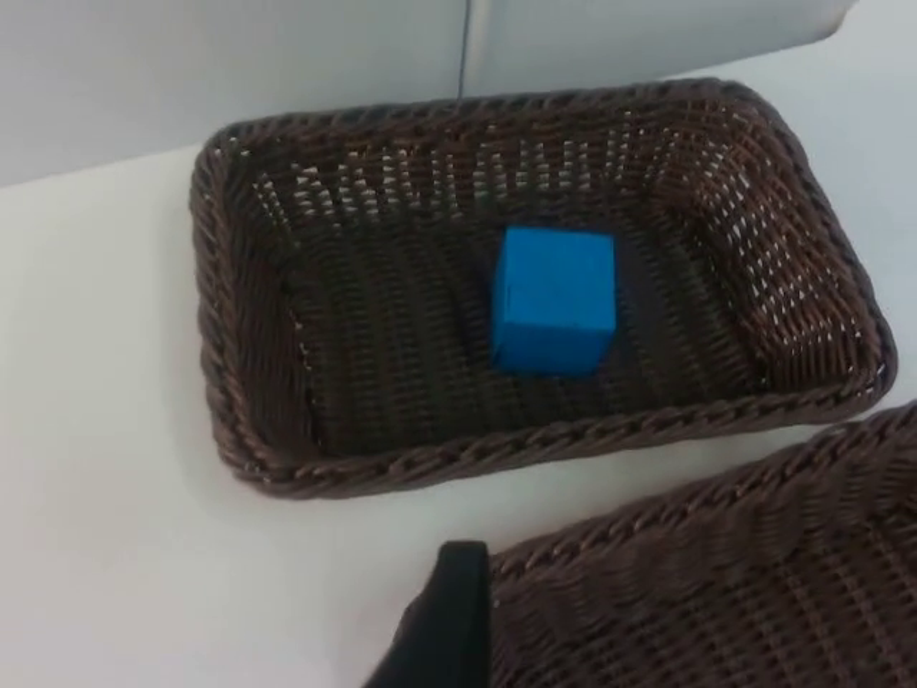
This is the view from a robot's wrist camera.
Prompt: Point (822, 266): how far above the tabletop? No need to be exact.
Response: 6 centimeters.

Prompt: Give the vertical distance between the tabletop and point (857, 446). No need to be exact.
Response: 7 centimeters.

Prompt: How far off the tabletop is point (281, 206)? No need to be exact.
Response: 4 centimeters.

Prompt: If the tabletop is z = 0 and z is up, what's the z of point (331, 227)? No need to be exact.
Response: 2 centimeters.

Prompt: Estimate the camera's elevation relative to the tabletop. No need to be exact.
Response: 39 centimeters.

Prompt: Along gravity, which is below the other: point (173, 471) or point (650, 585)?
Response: Point (173, 471).

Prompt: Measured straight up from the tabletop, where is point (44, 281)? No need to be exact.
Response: 0 centimeters.

